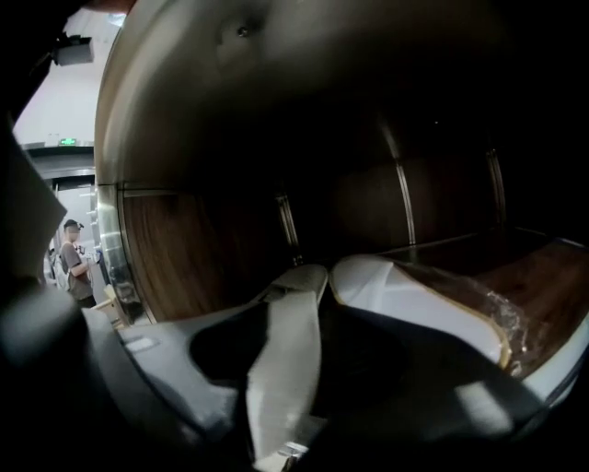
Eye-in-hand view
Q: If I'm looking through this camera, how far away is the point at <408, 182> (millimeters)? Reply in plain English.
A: From the look of it, the point at <408, 182> is 296 millimetres from the camera.
